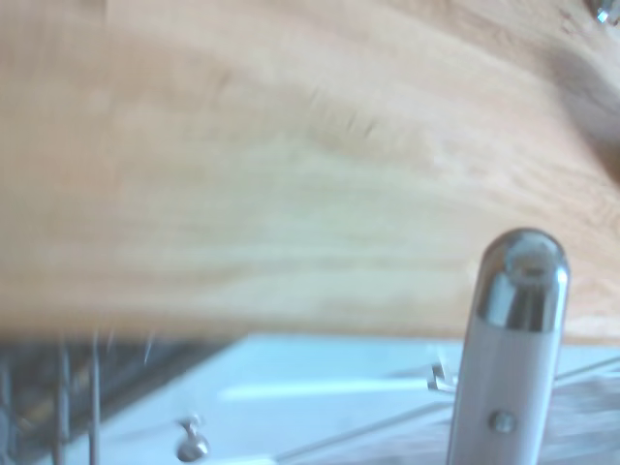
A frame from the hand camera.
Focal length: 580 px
Query: depth from camera for the point at (266, 92)
Use cm.
Result: Depth: 35.4 centimeters.
Query: depth of the point at (357, 209)
Use cm.
Result: 36.5 centimeters from the camera.
Query: Quick check: how far is the point at (429, 169) from the point at (333, 135), in cm?
Result: Around 8.1 centimeters, point to point.
Query: what depth is the point at (344, 174) at
Use cm.
Result: Roughly 36.7 centimeters from the viewpoint.
